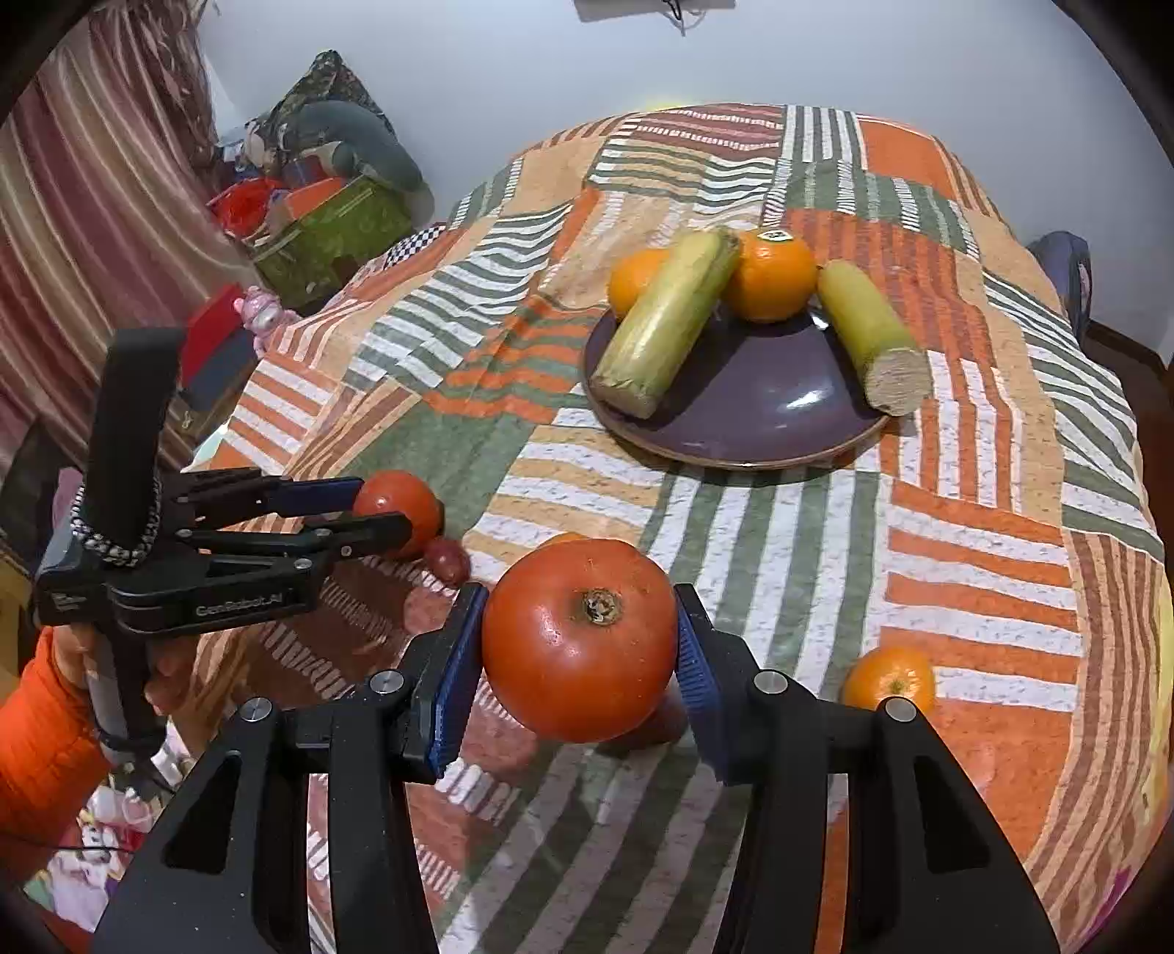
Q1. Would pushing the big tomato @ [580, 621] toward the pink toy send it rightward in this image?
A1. no

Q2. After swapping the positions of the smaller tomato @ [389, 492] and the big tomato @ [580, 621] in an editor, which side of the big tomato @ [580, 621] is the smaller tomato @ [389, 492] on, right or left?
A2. right

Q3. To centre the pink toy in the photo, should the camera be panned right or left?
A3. left

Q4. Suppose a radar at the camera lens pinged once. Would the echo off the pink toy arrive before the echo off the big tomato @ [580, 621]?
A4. no

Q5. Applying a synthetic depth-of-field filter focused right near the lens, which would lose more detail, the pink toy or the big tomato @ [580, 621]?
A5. the pink toy

